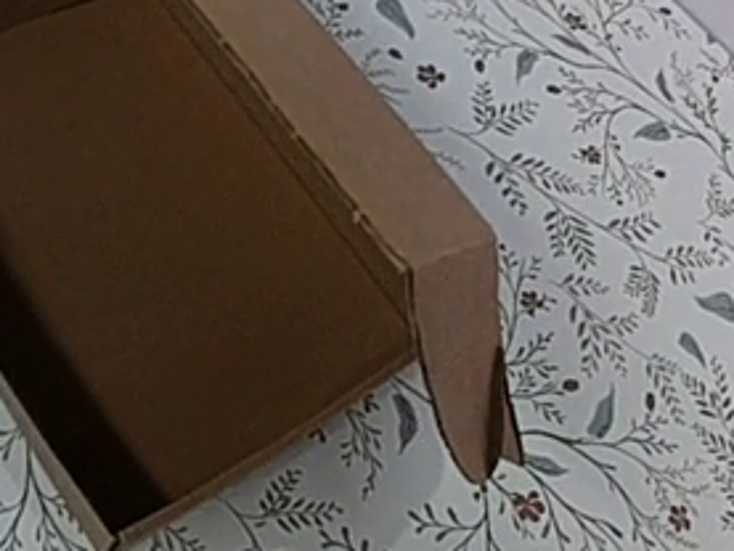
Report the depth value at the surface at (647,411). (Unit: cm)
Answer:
46.1
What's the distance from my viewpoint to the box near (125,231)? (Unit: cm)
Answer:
40.2
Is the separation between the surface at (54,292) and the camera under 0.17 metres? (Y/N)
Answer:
N
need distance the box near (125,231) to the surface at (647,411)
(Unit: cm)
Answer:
28.1
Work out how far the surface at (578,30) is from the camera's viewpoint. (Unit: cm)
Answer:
57.2
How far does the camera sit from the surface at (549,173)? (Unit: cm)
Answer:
50.7
